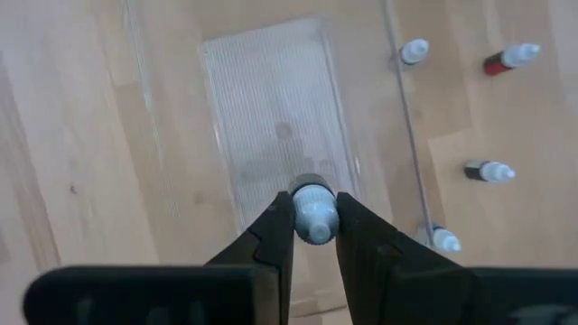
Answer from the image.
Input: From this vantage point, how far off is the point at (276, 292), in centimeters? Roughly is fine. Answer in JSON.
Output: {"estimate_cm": 7}
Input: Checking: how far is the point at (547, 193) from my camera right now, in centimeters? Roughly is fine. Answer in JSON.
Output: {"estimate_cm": 28}
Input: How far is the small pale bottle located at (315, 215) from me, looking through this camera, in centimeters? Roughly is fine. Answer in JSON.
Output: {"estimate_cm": 9}
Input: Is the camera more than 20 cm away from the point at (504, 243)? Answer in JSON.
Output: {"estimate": true}
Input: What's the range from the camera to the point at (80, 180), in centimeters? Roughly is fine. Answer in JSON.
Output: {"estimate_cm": 28}
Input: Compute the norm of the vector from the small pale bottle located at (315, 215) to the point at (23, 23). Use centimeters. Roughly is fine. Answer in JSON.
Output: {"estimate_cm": 35}
